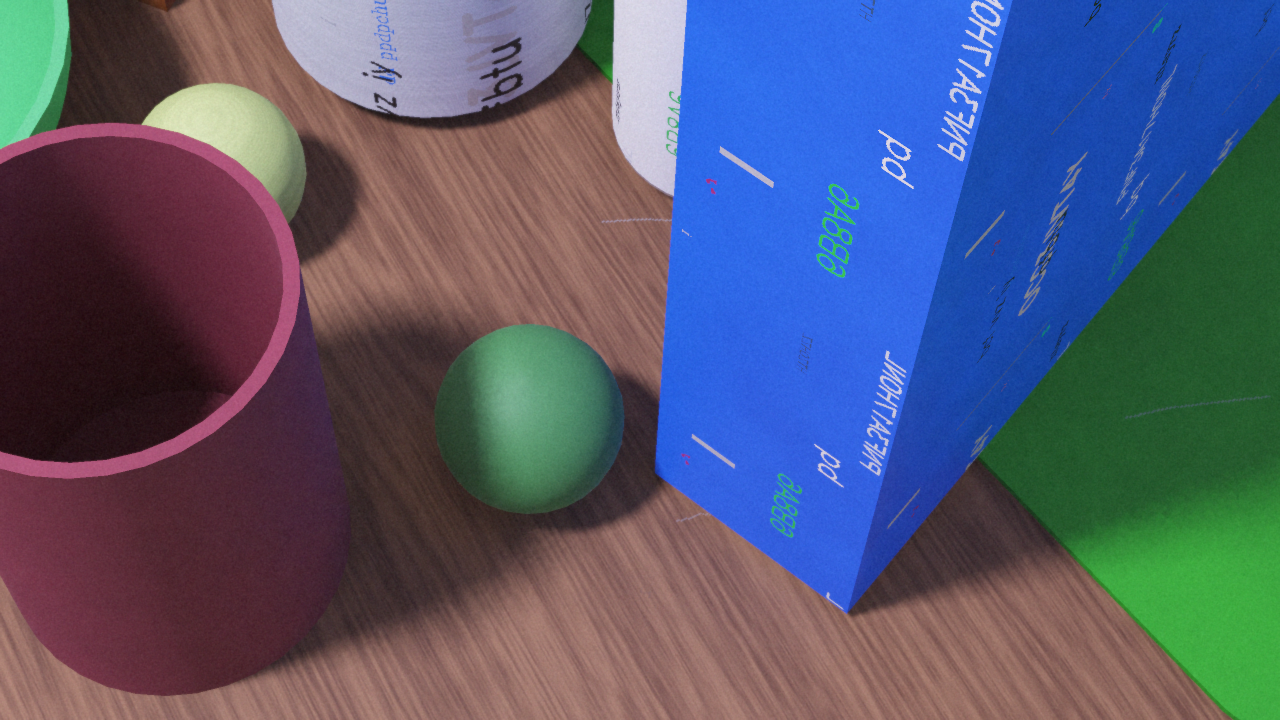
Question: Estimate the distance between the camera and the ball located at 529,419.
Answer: 45.3 cm.

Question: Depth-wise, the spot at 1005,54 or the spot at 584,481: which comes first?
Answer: The spot at 1005,54.

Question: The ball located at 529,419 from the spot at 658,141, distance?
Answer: 8.5 cm.

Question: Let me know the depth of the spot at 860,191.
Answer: 35.0 cm.

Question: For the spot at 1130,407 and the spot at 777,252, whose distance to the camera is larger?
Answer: The spot at 1130,407.

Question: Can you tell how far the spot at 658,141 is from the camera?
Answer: 50.4 cm.

